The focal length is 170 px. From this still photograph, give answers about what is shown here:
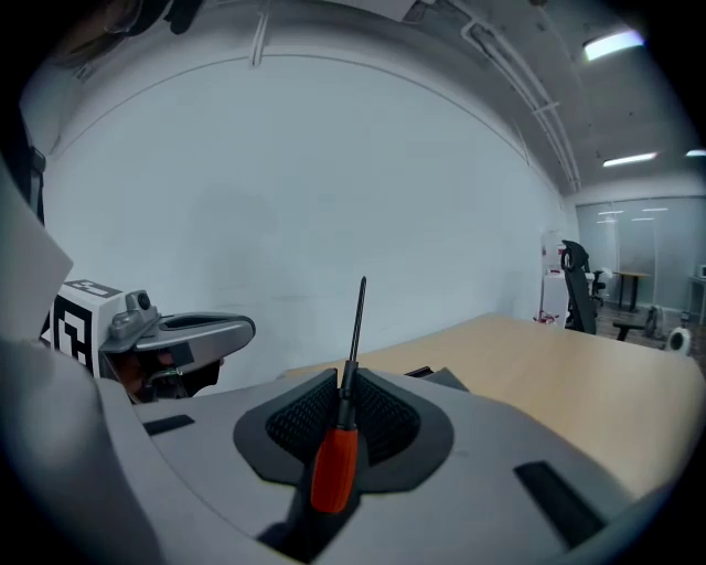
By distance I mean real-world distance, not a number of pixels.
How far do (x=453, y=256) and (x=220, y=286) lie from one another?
2.841 ft

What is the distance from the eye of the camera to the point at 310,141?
1.452ft

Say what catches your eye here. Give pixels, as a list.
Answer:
- screwdriver [333, 458]

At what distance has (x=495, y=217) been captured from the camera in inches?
29.56

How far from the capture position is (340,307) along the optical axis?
52.3cm

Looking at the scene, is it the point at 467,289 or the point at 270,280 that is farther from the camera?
the point at 467,289

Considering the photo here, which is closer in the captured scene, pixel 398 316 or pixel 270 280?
pixel 270 280

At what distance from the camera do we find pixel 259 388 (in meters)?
0.070

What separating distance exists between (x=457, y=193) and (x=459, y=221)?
134 mm

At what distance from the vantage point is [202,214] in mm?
372

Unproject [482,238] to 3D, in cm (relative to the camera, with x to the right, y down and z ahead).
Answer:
(66.5, -22.6, 71.2)

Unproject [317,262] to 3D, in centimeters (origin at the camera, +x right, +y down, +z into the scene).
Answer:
(-10.6, -6.3, 49.0)

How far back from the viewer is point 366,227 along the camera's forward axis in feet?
1.726

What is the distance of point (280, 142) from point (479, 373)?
0.895 meters

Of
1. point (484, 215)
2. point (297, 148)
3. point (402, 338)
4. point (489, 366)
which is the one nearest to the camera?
point (489, 366)

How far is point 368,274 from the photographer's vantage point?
541 mm

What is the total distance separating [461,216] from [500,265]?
1.400 feet

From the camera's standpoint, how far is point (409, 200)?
567 millimetres
